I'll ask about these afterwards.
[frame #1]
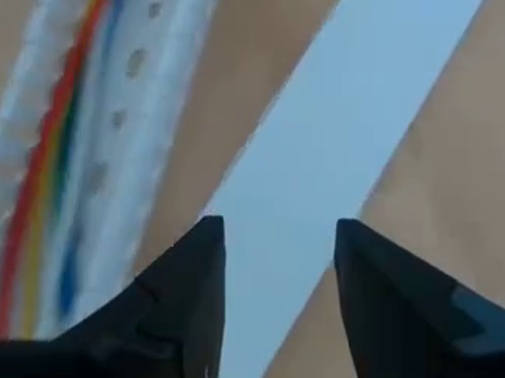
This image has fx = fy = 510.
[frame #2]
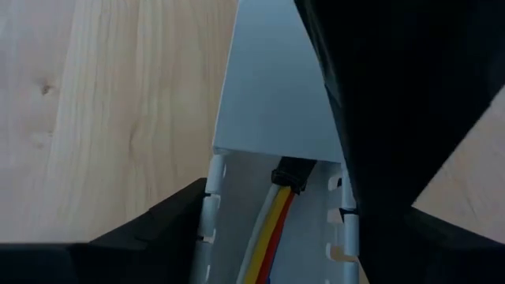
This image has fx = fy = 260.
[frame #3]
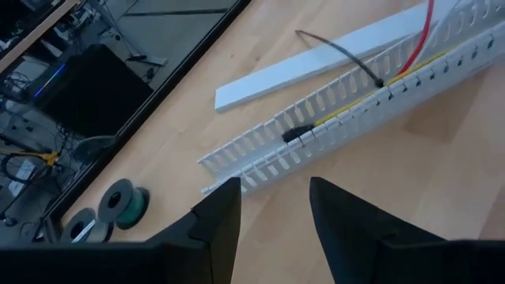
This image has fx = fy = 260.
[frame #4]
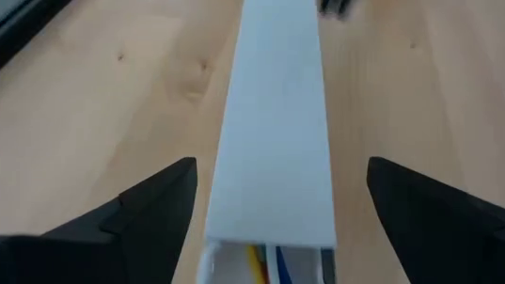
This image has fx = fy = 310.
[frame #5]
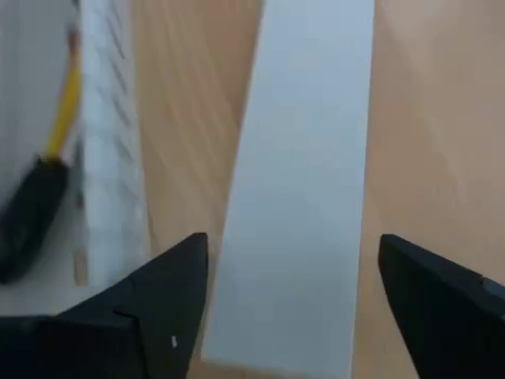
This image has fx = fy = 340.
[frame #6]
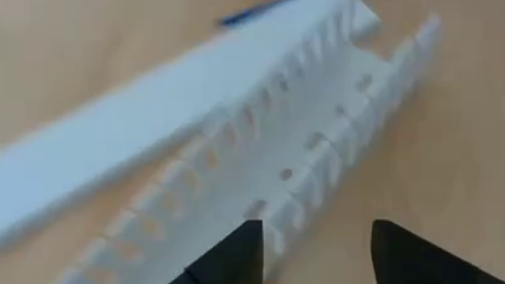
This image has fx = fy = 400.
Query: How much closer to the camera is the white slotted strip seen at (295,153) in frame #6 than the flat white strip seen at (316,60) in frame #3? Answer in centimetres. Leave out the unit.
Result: 16.6
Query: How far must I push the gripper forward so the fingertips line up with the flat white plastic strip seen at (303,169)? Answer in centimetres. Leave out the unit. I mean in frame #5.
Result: 4.5
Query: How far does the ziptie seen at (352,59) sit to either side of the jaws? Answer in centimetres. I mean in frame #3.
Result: right by 12.3
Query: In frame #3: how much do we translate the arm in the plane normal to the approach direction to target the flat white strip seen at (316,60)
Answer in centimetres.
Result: right by 8.2 and up by 4.2
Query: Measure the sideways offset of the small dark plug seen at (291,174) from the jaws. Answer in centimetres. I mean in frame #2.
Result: right by 0.6
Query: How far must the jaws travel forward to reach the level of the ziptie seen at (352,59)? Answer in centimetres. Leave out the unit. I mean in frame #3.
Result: 26.9
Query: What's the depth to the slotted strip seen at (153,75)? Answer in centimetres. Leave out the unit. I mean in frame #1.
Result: 22.2
